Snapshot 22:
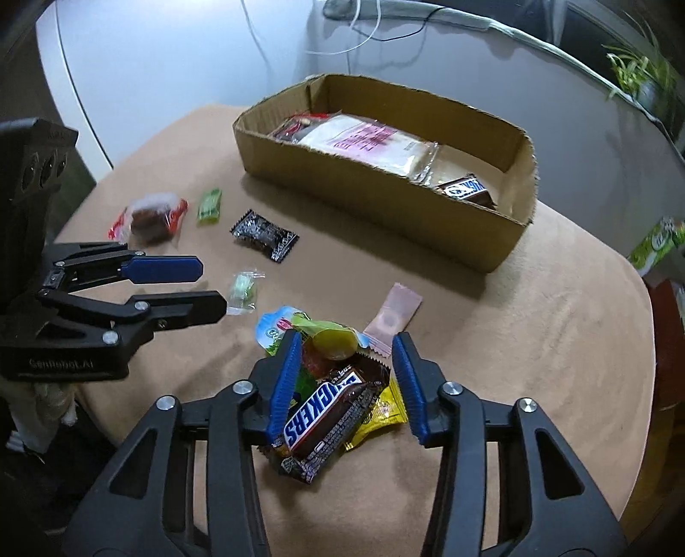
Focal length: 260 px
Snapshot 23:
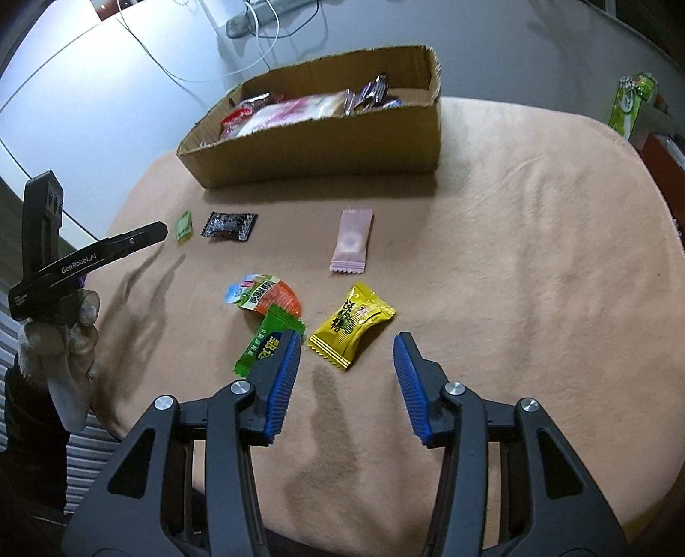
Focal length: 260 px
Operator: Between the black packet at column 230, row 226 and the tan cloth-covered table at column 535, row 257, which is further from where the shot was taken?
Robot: black packet
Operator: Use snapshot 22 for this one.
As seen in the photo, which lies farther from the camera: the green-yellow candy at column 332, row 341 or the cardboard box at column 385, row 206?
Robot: cardboard box
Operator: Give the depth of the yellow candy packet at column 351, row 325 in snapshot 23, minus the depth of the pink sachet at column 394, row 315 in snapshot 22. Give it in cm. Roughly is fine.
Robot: -3
